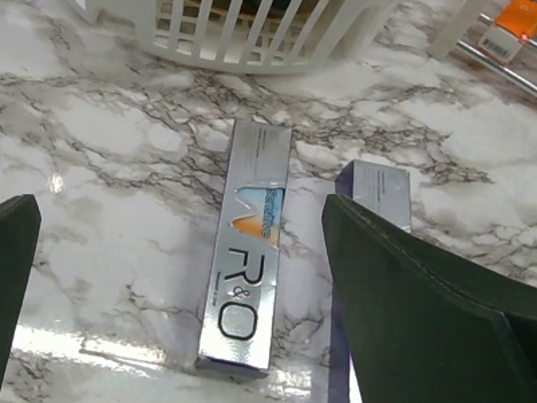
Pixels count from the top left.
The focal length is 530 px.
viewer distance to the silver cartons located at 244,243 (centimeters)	37.2
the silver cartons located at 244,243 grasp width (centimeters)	4.5
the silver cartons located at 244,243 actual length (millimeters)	182
